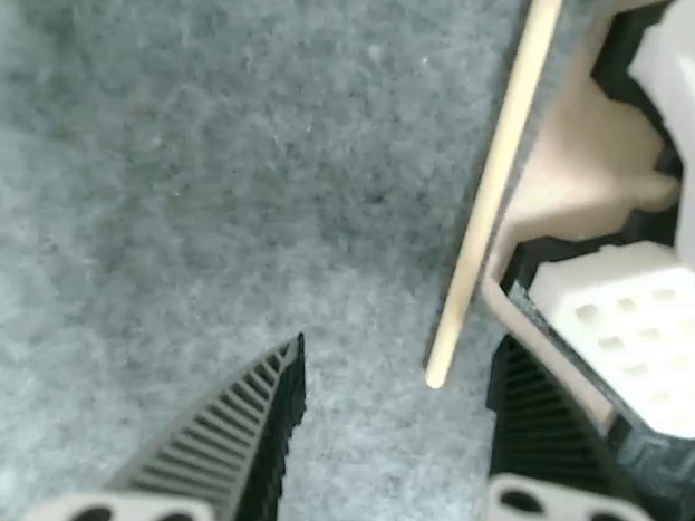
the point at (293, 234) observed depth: 0.128 m
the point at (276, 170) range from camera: 0.121 m
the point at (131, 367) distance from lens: 0.145 m
